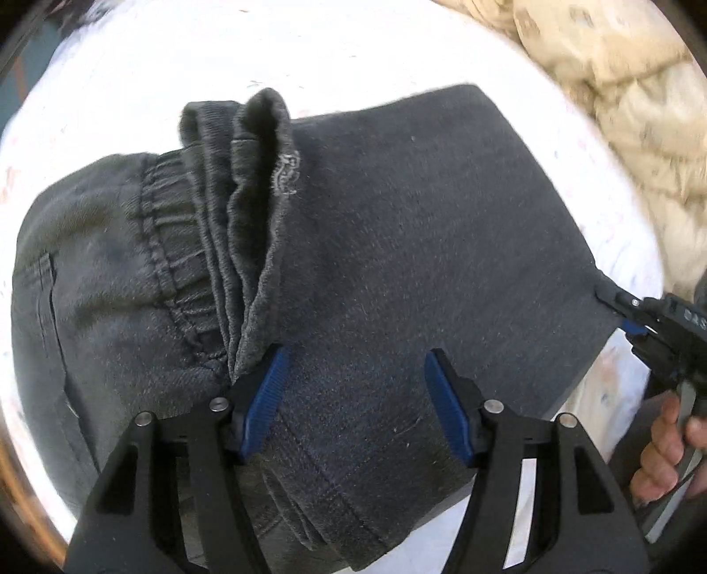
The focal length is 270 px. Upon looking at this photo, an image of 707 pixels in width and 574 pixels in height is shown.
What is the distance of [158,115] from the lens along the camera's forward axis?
0.138 metres

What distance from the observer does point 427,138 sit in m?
0.160

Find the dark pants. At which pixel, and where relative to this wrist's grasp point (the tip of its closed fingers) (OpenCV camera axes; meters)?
(397, 230), offset (0.024, -0.064, 0.010)

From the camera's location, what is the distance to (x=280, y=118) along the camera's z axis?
4.51 inches

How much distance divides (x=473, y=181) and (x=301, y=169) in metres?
0.109

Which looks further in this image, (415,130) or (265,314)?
(415,130)

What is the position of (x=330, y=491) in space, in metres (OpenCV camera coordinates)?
(-0.011, 0.096, 0.101)

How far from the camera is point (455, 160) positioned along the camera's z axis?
0.159 metres

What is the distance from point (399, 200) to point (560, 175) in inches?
8.21

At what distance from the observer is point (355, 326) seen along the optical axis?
0.127 m

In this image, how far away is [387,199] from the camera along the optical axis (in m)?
0.143

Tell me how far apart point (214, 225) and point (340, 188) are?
6.9 cm

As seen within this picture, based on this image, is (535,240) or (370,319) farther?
(535,240)

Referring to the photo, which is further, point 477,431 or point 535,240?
point 535,240

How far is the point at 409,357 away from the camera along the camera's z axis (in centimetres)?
12.7

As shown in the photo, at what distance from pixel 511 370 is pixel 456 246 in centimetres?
8.0

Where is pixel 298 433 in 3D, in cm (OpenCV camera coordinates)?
(-2.5, 6.7, 10.9)

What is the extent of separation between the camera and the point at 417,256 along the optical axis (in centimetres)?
13.9
